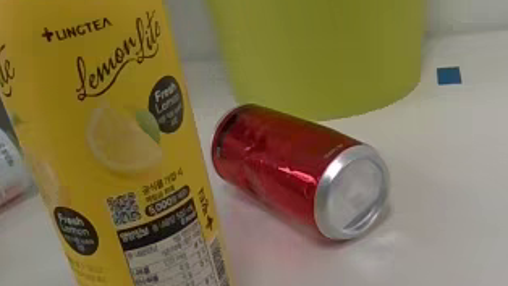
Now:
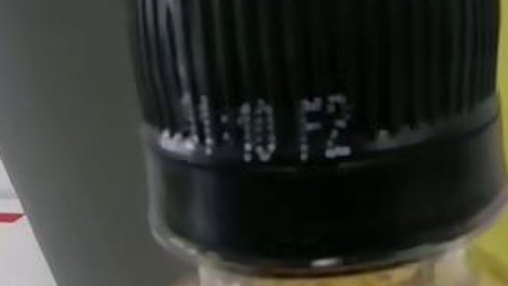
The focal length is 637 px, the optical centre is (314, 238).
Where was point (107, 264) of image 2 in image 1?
out of view
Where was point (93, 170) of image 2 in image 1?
out of view
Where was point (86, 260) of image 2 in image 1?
out of view
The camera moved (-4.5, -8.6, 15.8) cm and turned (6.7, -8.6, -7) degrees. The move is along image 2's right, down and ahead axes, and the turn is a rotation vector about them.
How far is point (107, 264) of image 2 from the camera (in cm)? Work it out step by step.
Same point in image 1: out of view, so can't triangulate
Estimated depth ≈ 37.0 cm
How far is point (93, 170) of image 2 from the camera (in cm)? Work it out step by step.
Same point in image 1: out of view, so can't triangulate
Estimated depth ≈ 33.9 cm
